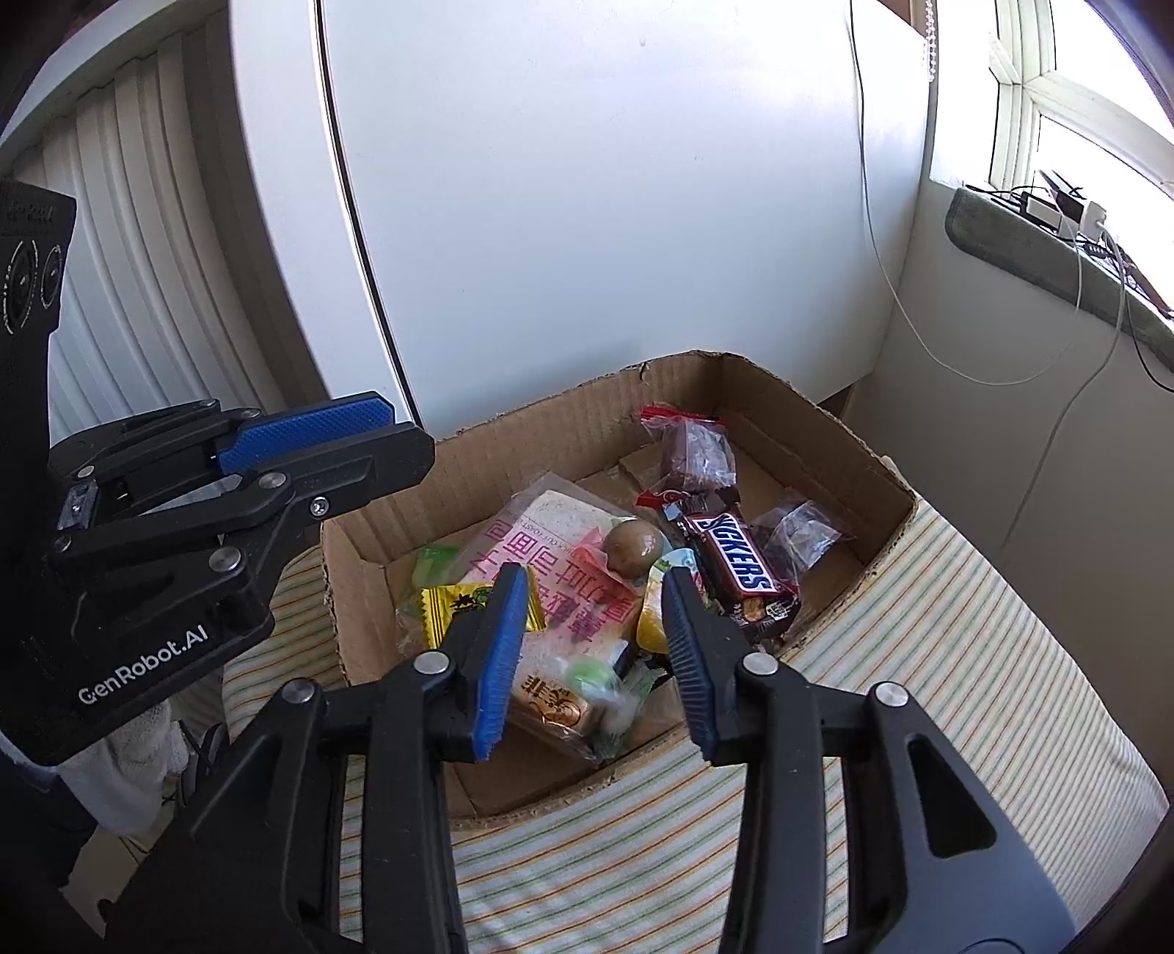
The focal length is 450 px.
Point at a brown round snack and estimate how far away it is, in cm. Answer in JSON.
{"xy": [633, 547], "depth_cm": 18.9}
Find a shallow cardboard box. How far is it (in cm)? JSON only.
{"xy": [822, 434], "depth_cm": 22.9}
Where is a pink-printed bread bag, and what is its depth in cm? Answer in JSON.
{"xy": [566, 558], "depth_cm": 19.3}
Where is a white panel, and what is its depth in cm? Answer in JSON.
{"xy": [588, 184], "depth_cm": 21.9}
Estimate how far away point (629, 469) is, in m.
0.28
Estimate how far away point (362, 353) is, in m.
0.20
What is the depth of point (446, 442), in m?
0.22
